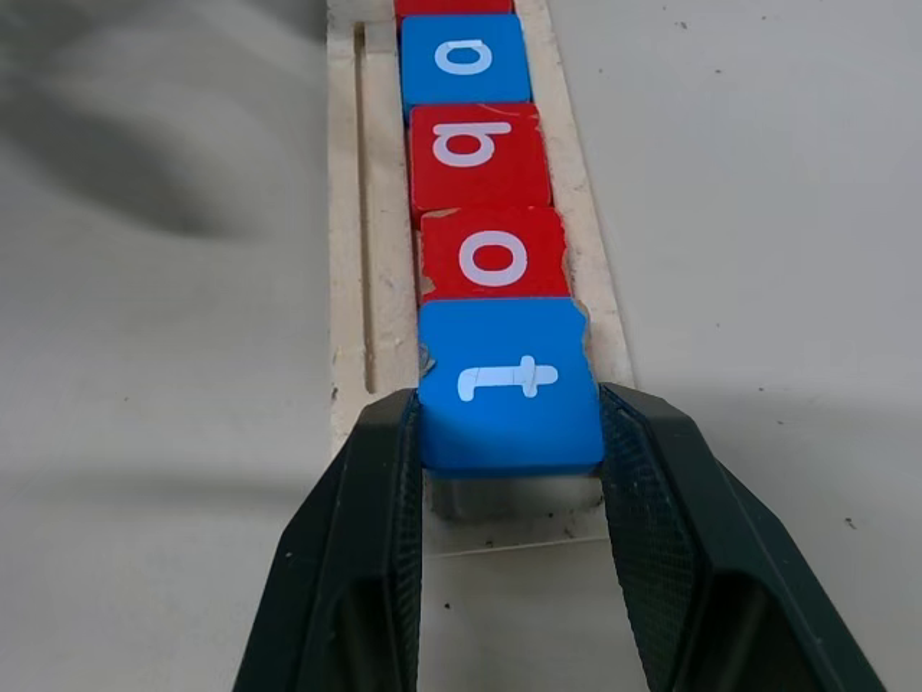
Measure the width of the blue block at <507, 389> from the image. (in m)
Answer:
0.029
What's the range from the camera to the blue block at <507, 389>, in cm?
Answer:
9.4
